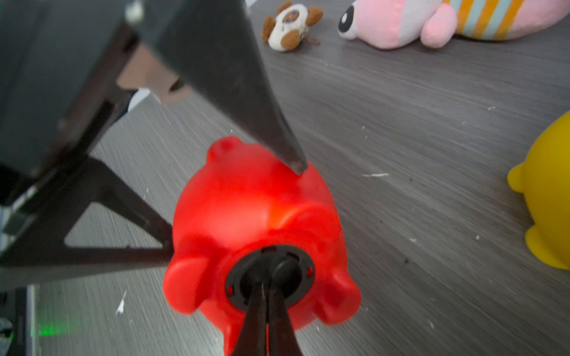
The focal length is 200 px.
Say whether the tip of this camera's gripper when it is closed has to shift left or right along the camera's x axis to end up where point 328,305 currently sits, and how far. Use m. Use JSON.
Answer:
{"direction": "right", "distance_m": 0.025}

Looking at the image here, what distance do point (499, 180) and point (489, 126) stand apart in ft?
0.174

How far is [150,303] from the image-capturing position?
20.4 centimetres

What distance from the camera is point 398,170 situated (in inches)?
7.43

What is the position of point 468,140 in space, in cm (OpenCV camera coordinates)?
(17.6, -3.3, 18.2)

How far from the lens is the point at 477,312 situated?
0.431 feet

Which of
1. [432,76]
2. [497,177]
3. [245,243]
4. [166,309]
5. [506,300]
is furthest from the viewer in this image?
[432,76]

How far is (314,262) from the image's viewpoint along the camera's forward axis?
0.293ft

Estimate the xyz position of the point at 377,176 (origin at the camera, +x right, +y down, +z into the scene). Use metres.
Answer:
(0.098, -0.003, 0.192)

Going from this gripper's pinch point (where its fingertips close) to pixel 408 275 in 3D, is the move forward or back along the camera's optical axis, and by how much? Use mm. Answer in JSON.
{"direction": "forward", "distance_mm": 56}

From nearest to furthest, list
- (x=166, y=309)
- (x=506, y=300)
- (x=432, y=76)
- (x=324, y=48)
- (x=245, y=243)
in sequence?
(x=245, y=243) → (x=506, y=300) → (x=166, y=309) → (x=432, y=76) → (x=324, y=48)

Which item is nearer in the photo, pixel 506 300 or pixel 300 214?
pixel 300 214

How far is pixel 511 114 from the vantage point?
0.594 feet

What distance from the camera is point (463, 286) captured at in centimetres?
13.9

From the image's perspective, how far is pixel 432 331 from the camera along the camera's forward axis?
13.4 centimetres

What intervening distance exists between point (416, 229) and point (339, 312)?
4.38 inches

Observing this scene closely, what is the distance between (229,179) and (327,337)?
5.47 inches

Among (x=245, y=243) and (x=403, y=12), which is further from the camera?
(x=403, y=12)

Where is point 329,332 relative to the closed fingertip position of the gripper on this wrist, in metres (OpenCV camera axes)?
(0.040, 0.057, 0.055)

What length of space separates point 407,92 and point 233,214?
9.61 inches

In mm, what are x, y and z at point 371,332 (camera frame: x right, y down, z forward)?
(69, 102, 143)

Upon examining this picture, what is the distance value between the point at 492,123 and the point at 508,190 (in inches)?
2.51

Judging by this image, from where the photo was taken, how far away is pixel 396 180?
0.607 ft

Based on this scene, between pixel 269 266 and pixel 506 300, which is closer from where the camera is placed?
pixel 269 266

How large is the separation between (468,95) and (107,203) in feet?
1.042

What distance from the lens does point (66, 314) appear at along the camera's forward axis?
22.9 centimetres

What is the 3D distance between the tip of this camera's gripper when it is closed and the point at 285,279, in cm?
1.0
